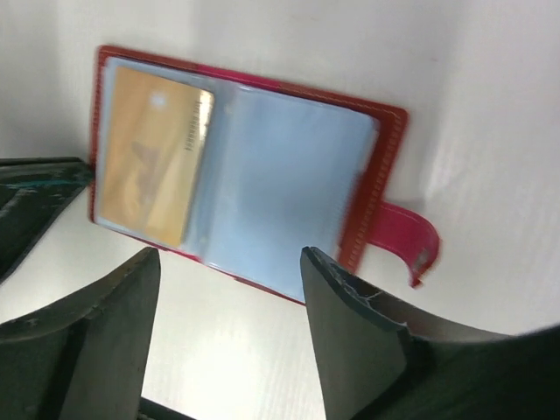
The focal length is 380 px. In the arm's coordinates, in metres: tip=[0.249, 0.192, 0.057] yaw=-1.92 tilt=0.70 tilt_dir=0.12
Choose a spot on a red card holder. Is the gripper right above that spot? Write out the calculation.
Red card holder: pixel (383, 225)
Where the gripper would land: (263, 220)
Offset right in the picture ≈ 0.057 m
Offset up in the picture ≈ 0.004 m
Picture right, in the arm's axes = (cos(yaw), sin(yaw)) = (cos(-1.92), sin(-1.92)) = (-0.342, -0.940)
Picture up, in the arm's axes = (-sin(yaw), cos(yaw)) = (0.940, -0.342)
Move = offset right * picture right + offset up * picture up = 0.057 * (-0.342, -0.940) + 0.004 * (0.940, -0.342) = (-0.016, -0.055) m
Target = tip + move = (0.249, 0.192) + (-0.016, -0.055) = (0.233, 0.137) m
Distance to move = sqrt((-0.016)^2 + (-0.055)^2) = 0.057 m
Lined up (within 0.02 m)? 0.057 >= 0.02, so no
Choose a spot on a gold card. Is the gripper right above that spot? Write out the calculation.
Gold card: pixel (162, 108)
Where the gripper would land: (263, 220)
Offset right in the picture ≈ -0.052 m
Offset up in the picture ≈ 0.056 m
Picture right, in the arm's axes = (cos(yaw), sin(yaw)) = (cos(-1.92), sin(-1.92)) = (-0.342, -0.940)
Picture up, in the arm's axes = (-sin(yaw), cos(yaw)) = (0.940, -0.342)
Move = offset right * picture right + offset up * picture up = -0.052 * (-0.342, -0.940) + 0.056 * (0.940, -0.342) = (0.070, 0.030) m
Target = tip + move = (0.249, 0.192) + (0.070, 0.030) = (0.319, 0.222) m
Distance to move = sqrt(0.070^2 + 0.030^2) = 0.076 m
Lined up (within 0.02 m)? 0.076 >= 0.02, so no
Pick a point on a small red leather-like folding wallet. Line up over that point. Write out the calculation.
Small red leather-like folding wallet: pixel (244, 159)
Where the gripper would land: (263, 220)
Offset right in the picture ≈ -0.010 m
Offset up in the picture ≈ 0.031 m
Picture right, in the arm's axes = (cos(yaw), sin(yaw)) = (cos(-1.92), sin(-1.92)) = (-0.342, -0.940)
Picture up, in the arm's axes = (-sin(yaw), cos(yaw)) = (0.940, -0.342)
Move = offset right * picture right + offset up * picture up = -0.010 * (-0.342, -0.940) + 0.031 * (0.940, -0.342) = (0.033, -0.001) m
Target = tip + move = (0.249, 0.192) + (0.033, -0.001) = (0.282, 0.191) m
Distance to move = sqrt(0.033^2 + (-0.001)^2) = 0.033 m
Lined up already (within 0.02 m)? 0.033 >= 0.02, so no
